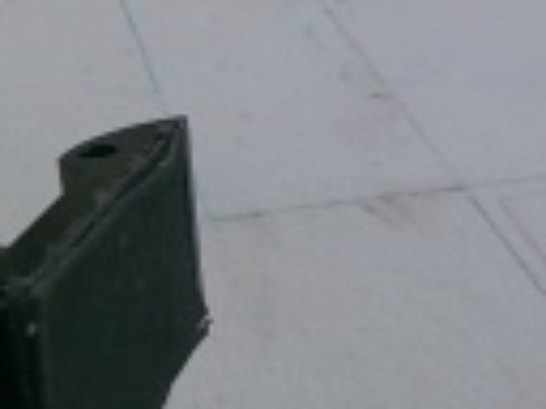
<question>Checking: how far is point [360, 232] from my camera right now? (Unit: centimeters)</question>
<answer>Estimated at 21.4 cm.</answer>
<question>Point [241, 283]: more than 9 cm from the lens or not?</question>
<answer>yep</answer>
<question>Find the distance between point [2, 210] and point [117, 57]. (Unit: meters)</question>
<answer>Roughly 0.075 m in a straight line.</answer>
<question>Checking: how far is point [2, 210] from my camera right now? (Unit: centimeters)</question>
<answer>Around 21.4 cm.</answer>
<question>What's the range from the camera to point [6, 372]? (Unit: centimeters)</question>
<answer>Roughly 7.0 cm from the viewpoint.</answer>
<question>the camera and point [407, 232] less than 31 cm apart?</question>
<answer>yep</answer>
